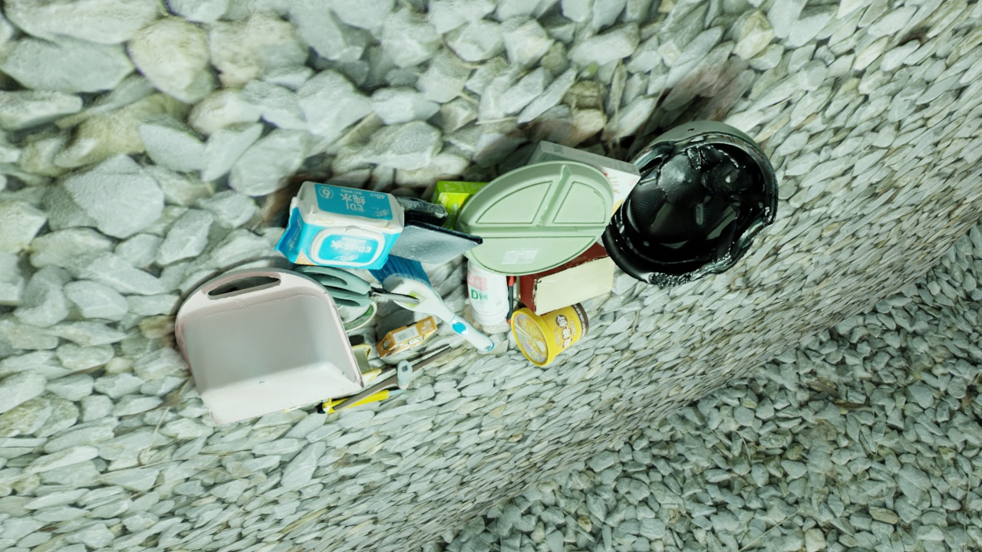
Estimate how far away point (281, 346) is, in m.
0.898
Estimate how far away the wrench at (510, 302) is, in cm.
121.2
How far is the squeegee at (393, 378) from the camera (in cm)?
119.7
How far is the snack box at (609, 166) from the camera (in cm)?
99.3
